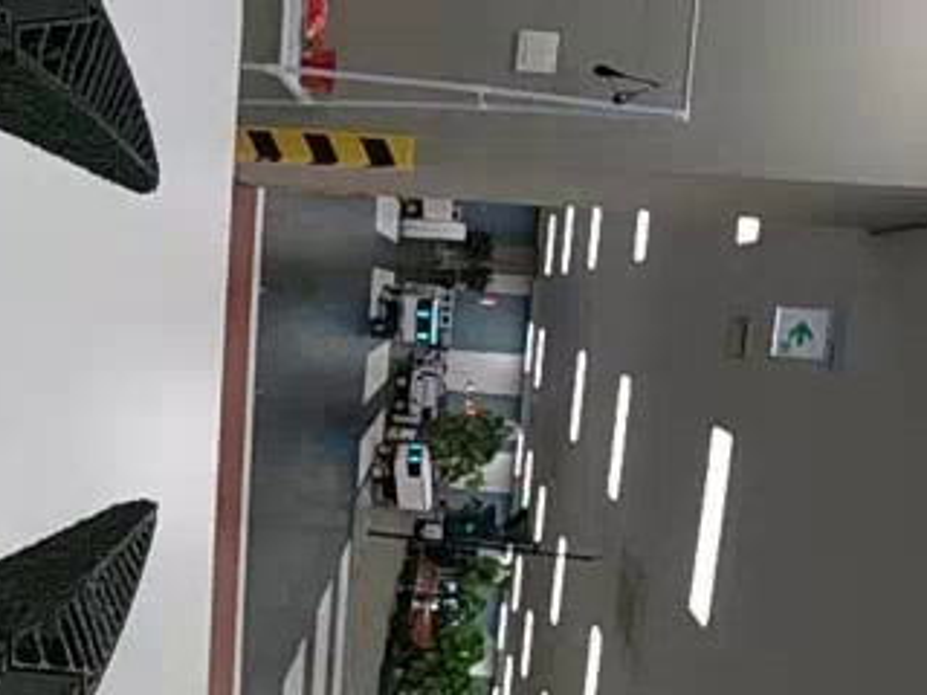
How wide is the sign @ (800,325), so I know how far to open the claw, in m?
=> Approximately 0.25 m.
